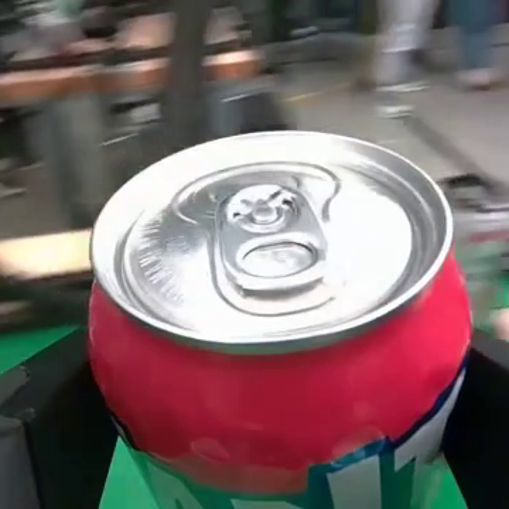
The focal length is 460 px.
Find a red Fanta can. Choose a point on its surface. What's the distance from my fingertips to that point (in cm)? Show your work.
Where the fingertips would meet: at (282, 327), depth: about 10.9 cm
Red Fanta can: at (279, 304), depth: about 6.2 cm
Ahead = object depth - fingertip depth = 6.2 - 10.9 = -4.7 cm
Right of the fingertips: about -0.5 cm
Down from the fingertips: about -1.1 cm
Distance = sqrt(ahead^2 + right^2 + down^2) = sqrt((-4.7)^2 + (-0.5)^2 + (-1.1)^2) = 4.9 cm
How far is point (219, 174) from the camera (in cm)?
8.4
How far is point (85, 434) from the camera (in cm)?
7.6
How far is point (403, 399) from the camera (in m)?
0.062
